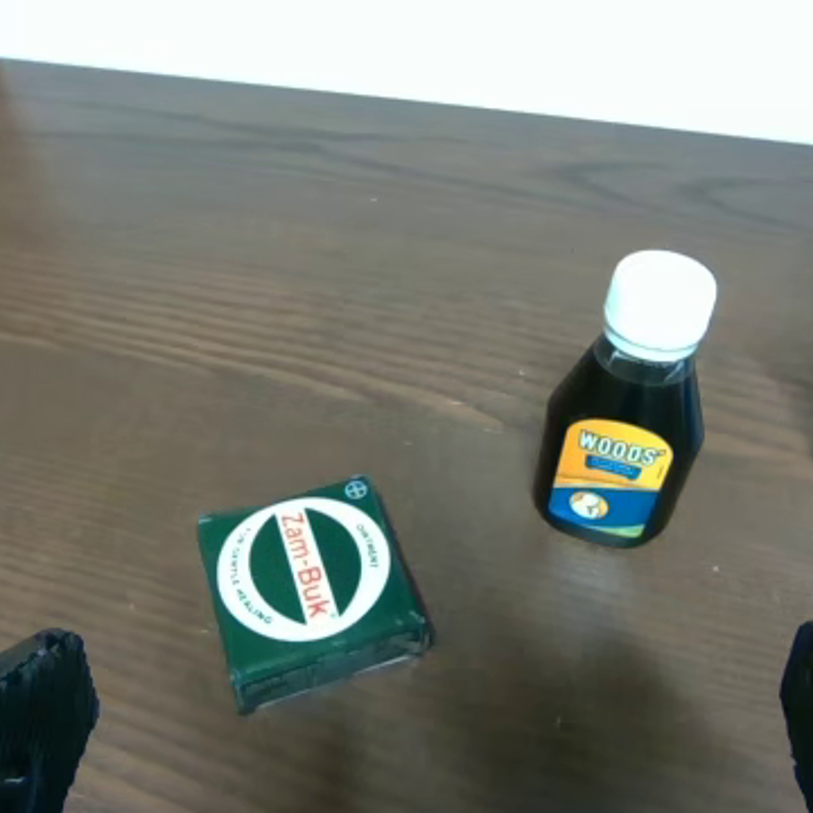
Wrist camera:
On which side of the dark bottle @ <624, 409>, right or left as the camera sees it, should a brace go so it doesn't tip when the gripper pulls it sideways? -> Left.
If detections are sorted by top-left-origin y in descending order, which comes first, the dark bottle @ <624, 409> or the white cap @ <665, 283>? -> The dark bottle.
